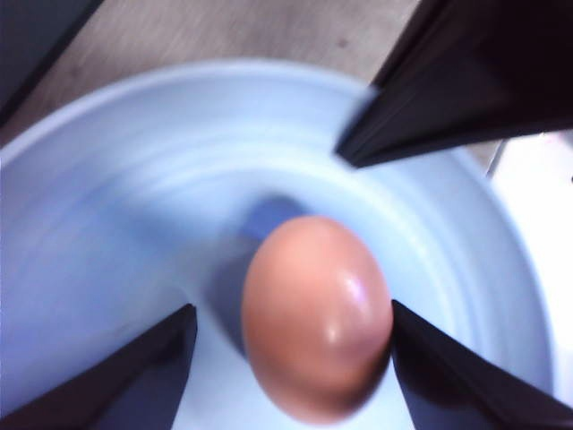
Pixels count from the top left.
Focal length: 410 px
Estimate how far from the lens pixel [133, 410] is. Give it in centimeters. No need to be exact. 8 centimeters.
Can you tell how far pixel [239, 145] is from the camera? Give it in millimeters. 142 millimeters.
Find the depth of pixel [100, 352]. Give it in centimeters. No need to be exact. 14 centimeters.
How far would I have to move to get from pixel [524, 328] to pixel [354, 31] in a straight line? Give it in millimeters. 209 millimeters.
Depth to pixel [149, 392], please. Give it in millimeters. 91 millimeters.
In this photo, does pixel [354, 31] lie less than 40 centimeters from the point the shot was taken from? Yes.
